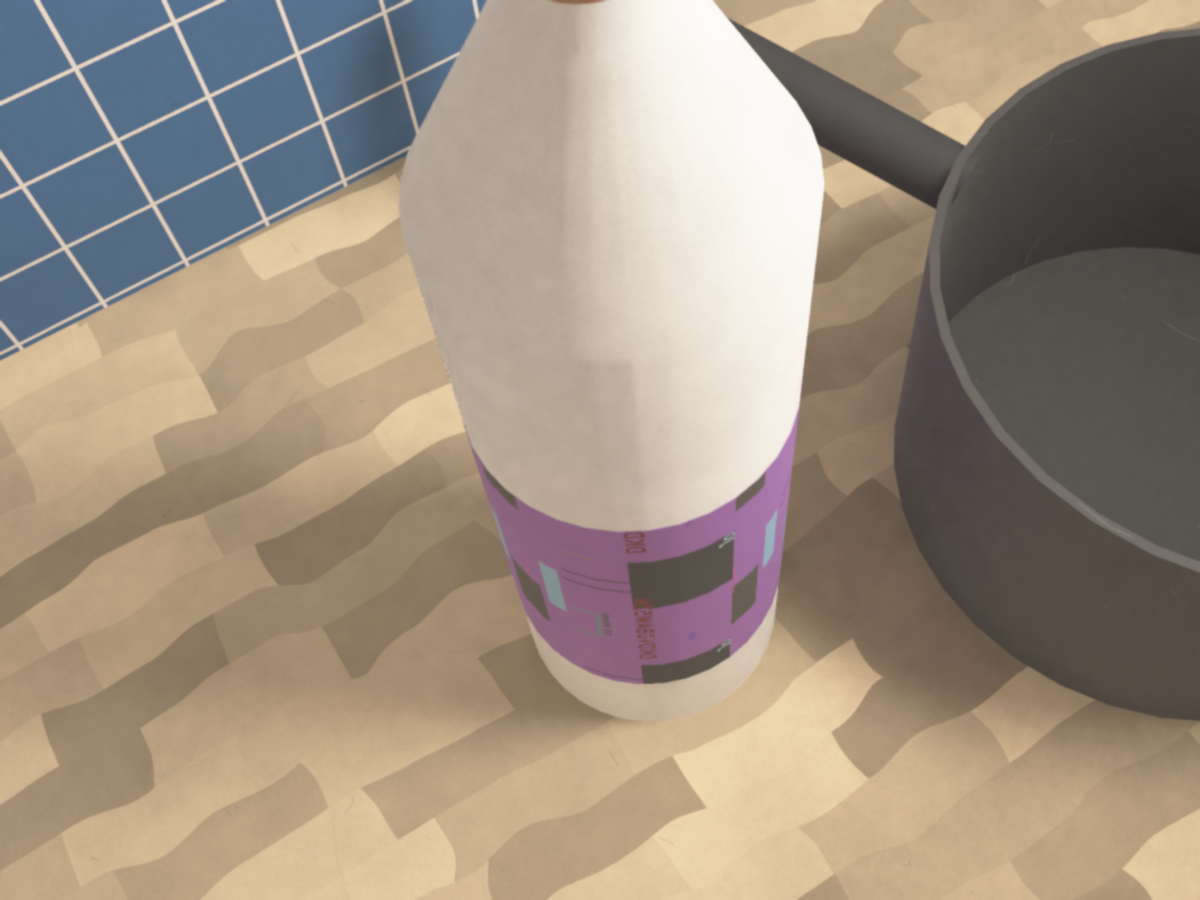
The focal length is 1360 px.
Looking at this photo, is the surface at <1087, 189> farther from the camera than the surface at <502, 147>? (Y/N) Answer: Y.
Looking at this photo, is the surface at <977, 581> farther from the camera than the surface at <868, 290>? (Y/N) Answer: N.
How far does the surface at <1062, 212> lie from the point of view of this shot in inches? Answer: 20.2 inches.
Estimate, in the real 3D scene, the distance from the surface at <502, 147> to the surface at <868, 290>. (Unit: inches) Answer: 12.7 inches.
